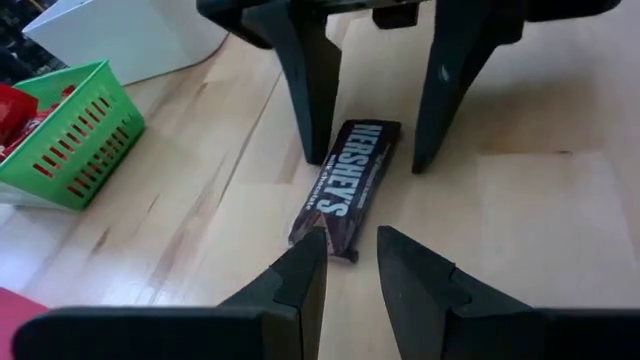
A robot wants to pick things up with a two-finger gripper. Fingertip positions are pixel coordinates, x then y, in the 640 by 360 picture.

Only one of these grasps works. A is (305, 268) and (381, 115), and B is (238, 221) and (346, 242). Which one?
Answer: A

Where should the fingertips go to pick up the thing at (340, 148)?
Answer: [[303, 176], [401, 190]]

